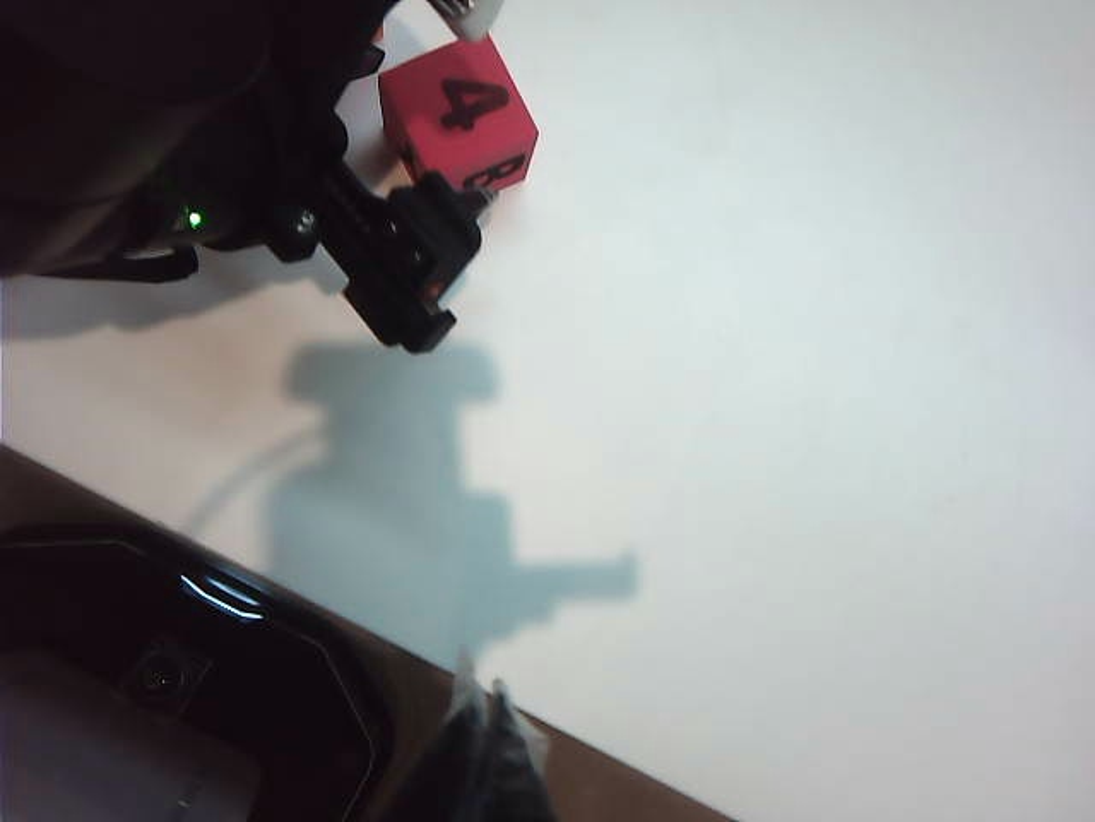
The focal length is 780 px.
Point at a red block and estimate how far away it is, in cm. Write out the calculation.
Pixel: (457, 120)
Opposite edges: (397, 151), (519, 96)
Span in the image = √((519 − 397)² + (151 − 96)²) = 134 px
Real span ≈ 6.0 cm
Depth = focal length × real span ÷ span in the image = 780 × 6.0 ÷ 134 = 34.9 cm
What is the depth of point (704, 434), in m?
0.386
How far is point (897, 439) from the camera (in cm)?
40.3
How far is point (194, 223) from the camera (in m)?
0.211
